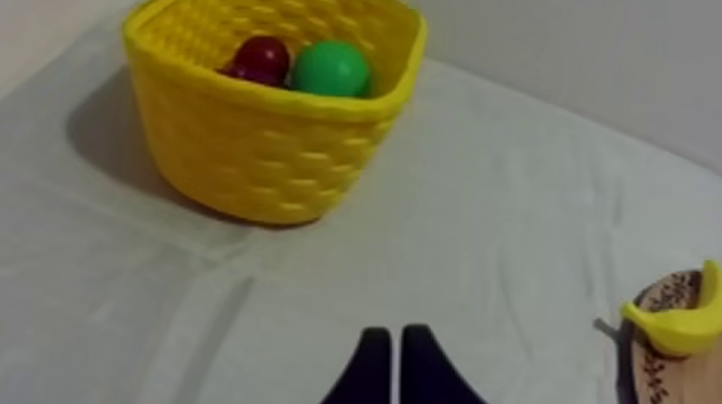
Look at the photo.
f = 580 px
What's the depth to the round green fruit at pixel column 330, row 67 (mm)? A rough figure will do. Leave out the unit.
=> 428
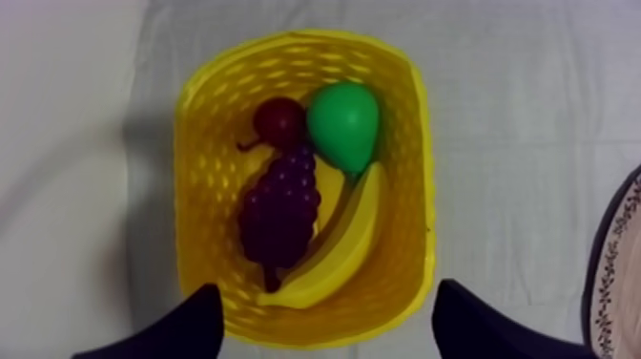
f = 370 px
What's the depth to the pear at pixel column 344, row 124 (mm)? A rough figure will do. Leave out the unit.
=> 297
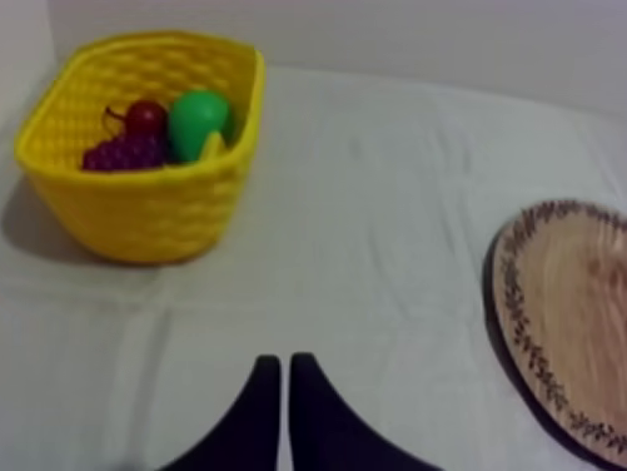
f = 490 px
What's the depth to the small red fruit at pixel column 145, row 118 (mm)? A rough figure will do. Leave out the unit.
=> 432
